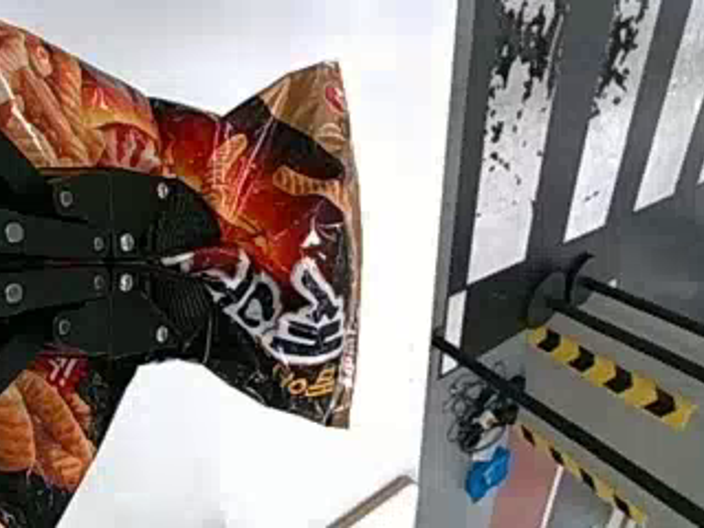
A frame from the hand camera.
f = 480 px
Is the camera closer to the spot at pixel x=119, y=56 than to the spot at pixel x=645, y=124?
yes
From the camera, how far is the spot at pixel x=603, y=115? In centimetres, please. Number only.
215
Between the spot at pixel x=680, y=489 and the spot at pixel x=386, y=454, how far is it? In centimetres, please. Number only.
205
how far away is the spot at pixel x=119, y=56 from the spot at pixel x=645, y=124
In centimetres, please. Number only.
277
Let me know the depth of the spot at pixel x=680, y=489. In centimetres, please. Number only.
203
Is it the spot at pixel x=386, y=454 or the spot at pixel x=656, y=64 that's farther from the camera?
spot at pixel x=656, y=64
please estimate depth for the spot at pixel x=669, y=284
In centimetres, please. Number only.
372
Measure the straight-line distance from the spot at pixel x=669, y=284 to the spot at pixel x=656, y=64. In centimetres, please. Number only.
213
